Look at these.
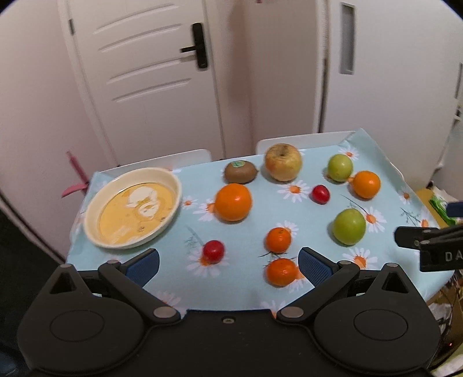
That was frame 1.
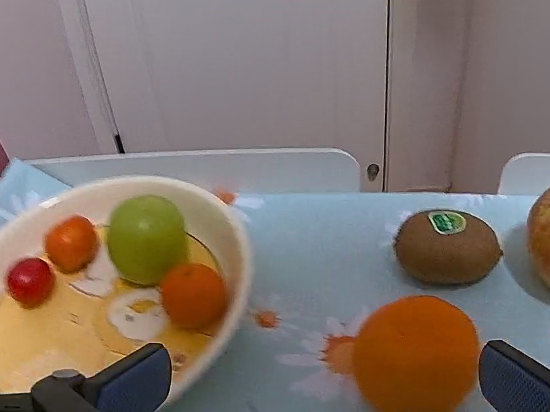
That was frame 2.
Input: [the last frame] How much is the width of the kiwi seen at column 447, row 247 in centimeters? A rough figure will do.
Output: 4
